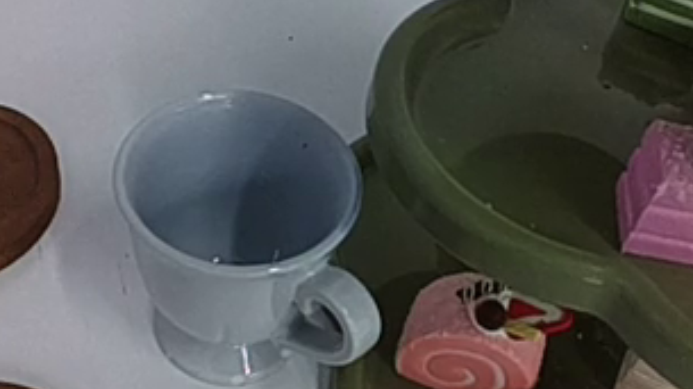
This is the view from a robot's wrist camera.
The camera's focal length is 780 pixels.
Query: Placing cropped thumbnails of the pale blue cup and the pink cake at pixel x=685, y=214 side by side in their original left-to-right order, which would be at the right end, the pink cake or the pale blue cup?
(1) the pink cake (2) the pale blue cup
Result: 1
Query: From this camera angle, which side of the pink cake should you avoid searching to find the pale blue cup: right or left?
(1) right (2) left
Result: 1
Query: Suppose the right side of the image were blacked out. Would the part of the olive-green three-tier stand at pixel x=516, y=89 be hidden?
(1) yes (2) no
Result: 1
